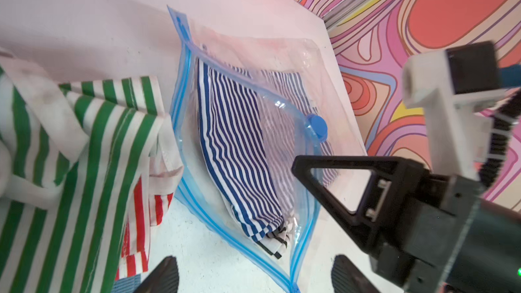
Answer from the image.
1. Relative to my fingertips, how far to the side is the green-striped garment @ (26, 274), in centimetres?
10.9 cm to the left
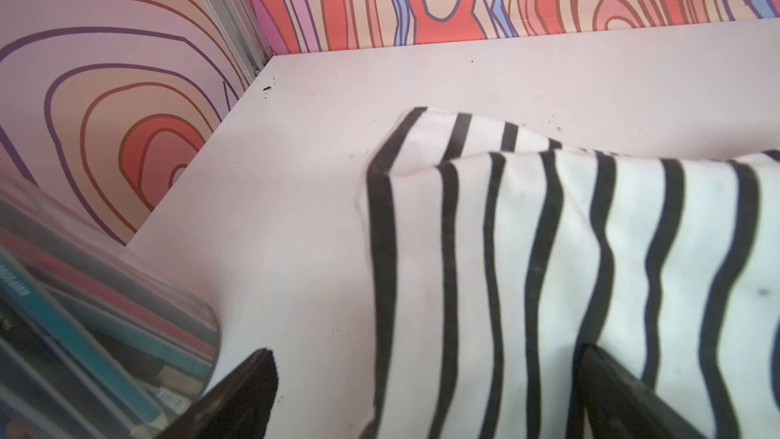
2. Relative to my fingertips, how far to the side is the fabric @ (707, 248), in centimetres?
8.2 cm to the right
